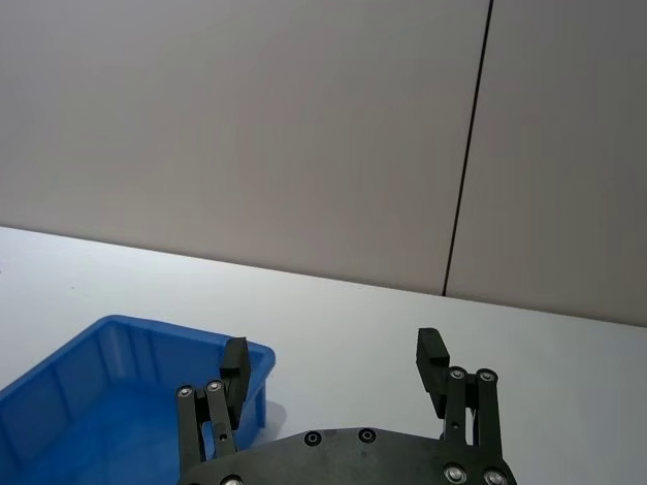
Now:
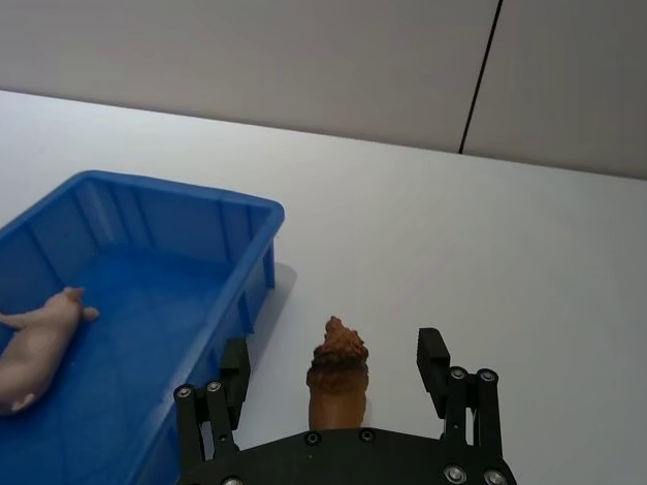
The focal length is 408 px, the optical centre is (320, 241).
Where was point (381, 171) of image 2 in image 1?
[370, 312]
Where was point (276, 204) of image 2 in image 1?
[268, 350]
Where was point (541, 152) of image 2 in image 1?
[515, 294]
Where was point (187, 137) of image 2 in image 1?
[199, 279]
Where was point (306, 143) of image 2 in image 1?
[304, 286]
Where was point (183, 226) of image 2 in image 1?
[187, 366]
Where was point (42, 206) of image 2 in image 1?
[69, 349]
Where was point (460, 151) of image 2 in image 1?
[443, 293]
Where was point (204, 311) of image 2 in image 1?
hidden
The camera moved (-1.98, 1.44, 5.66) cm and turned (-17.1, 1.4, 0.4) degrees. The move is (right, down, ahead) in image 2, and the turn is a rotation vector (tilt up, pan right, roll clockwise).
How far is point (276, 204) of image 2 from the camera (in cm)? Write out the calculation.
In image 1: (268, 350)
Lens distortion: small
Corrected for the turn = (268, 350) rotated by (17.1, -1.4, -0.4) degrees = (260, 226)
Disparity in y = 226 − 204 = 22 px
Pixels from centre = 226 − 241 = -15 px
Depth = (focal length × move down − pixels from centre × move ahead) ÷ disparity = (408 × 1.44 − (-15) × 5.66) ÷ 22 = (587.52 − (-84.9)) ÷ 22 = 672.42 ÷ 22 = 30.6 cm
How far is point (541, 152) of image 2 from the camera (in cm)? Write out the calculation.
In image 1: (515, 294)
Lens distortion: small
Corrected for the turn = (515, 294) rotated by (17.1, -1.4, -0.4) degrees = (504, 170)
Disparity in x = 504 − 541 = -37 px
Pixels from centre = 504 − 320 = 184 px
Depth = (focal length × move right − pixels from centre × move ahead) ÷ disparity = (408 × (-1.98) − 184 × 5.66) ÷ (-37) = (-807.84 − 1041.44) ÷ (-37) = -1849.28 ÷ (-37) = 50.0 cm
